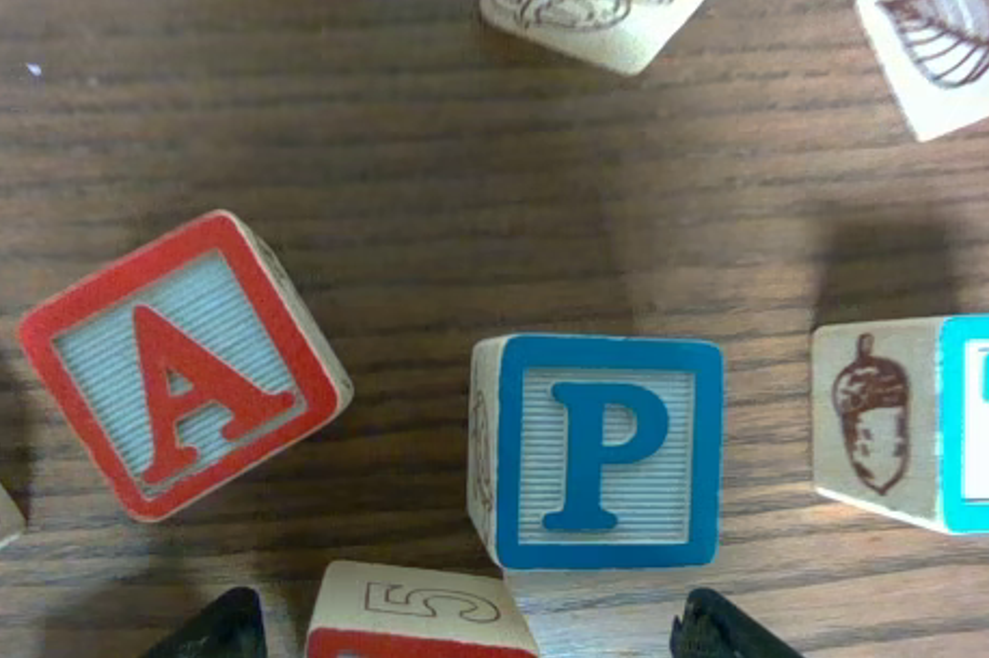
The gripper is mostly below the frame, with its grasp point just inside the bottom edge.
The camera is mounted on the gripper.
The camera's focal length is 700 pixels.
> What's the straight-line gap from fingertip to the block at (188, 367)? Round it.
5 cm.
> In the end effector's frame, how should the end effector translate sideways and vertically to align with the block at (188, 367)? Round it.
3 cm left, 4 cm up.
